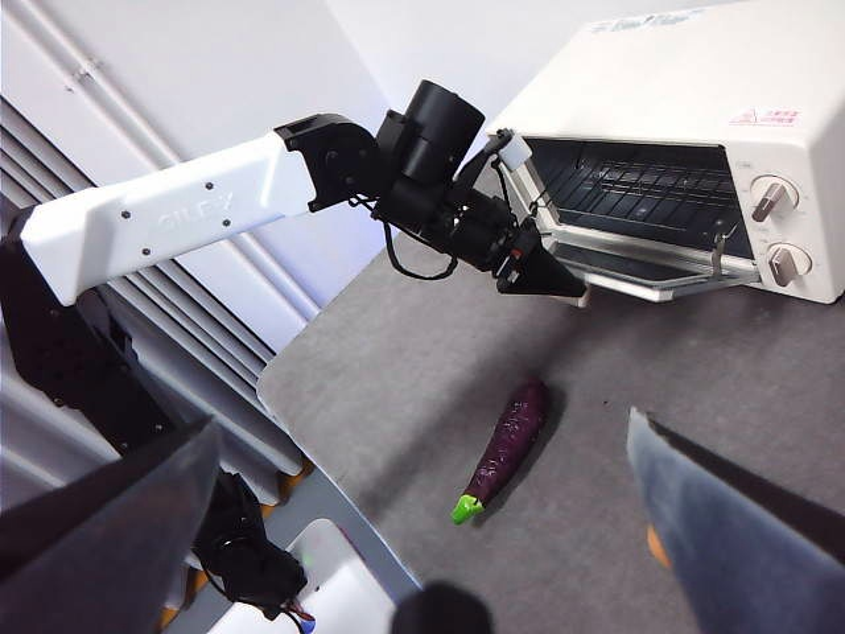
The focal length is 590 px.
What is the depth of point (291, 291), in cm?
163.0
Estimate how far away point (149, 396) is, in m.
0.498
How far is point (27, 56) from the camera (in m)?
1.159
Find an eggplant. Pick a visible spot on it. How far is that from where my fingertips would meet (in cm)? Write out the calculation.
Where the fingertips would meet: pixel (432, 430), depth ≈ 13.4 cm
Eggplant: pixel (520, 423), depth ≈ 60.1 cm
Forward = object depth - fingertip depth = 60.1 - 13.4 = 46.7 cm
Right of the fingertips ≈ 8.9 cm
Down from the fingertips ≈ 8.3 cm
Total distance = sqrt(forward^2 + right^2 + down^2) = sqrt(46.7^2 + 8.9^2 + 8.3^2) = 48.3 cm
